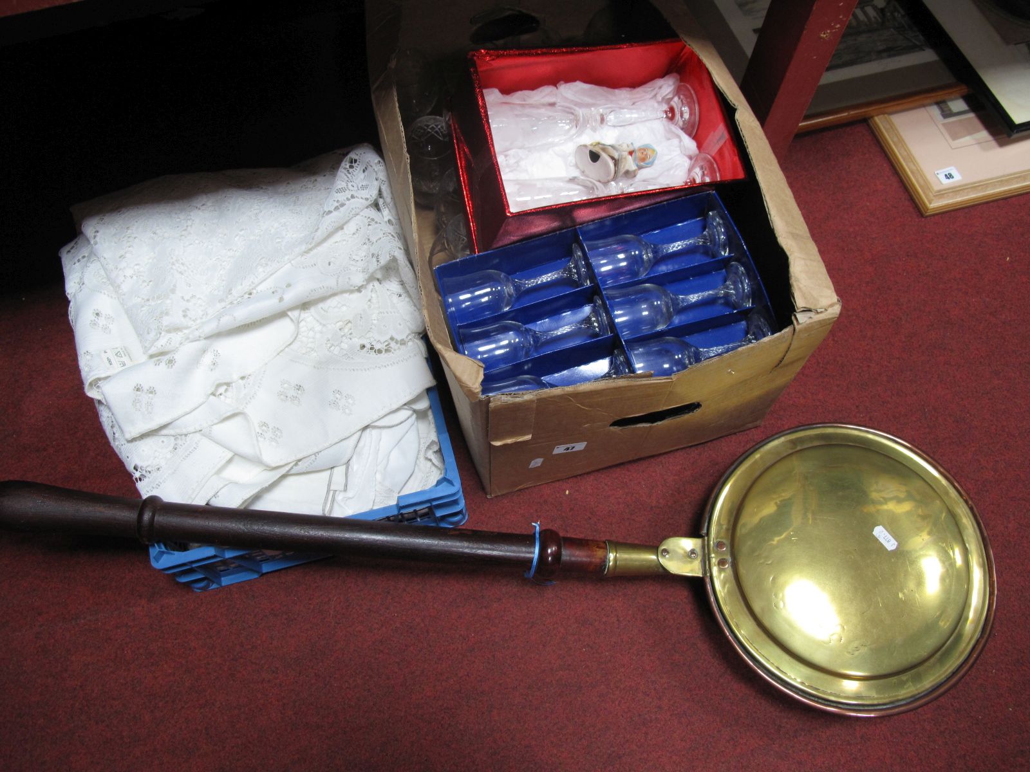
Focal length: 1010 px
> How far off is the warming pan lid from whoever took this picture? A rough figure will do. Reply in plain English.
Approximately 942mm.
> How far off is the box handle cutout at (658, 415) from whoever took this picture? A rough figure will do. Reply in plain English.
Approximately 1012mm.
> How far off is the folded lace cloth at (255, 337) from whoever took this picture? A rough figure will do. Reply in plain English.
Approximately 994mm.
